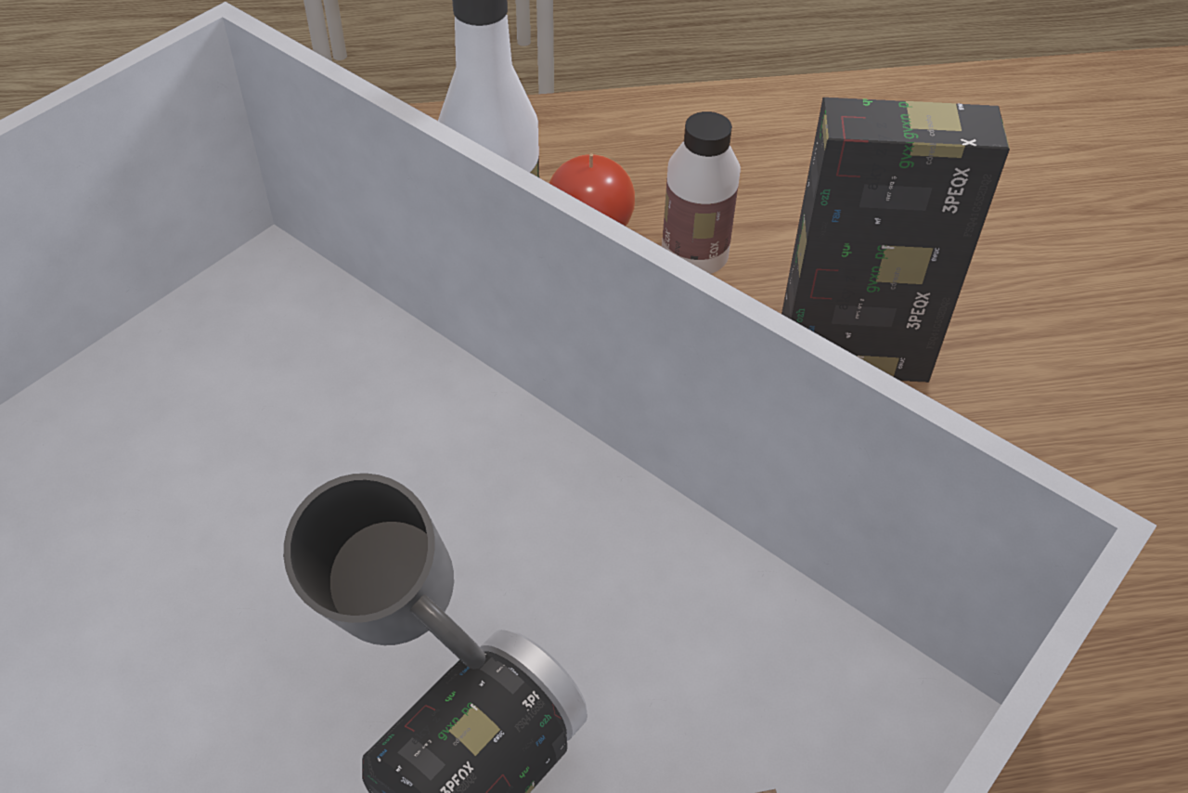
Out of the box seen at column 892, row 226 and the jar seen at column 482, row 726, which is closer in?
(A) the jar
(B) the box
A
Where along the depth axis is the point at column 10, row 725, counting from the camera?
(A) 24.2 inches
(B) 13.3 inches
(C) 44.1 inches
A
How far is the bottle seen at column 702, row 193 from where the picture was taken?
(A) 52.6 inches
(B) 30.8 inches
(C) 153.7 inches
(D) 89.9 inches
B
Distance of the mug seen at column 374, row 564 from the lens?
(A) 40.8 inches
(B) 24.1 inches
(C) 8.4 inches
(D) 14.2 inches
B
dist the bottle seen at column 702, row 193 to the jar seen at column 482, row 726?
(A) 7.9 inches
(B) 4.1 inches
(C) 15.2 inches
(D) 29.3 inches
C
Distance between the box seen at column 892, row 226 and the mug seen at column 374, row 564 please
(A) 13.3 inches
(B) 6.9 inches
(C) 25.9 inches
A
